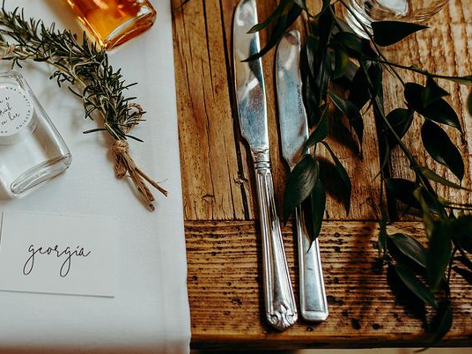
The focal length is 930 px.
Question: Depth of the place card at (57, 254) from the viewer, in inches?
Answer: That's 23.8 inches.

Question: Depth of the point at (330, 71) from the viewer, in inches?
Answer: That's 25.4 inches.

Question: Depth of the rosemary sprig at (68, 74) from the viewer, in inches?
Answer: That's 25.4 inches.

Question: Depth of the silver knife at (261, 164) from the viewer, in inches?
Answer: That's 24.9 inches.

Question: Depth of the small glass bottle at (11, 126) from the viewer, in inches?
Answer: That's 23.9 inches.

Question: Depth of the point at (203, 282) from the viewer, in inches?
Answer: That's 23.9 inches.

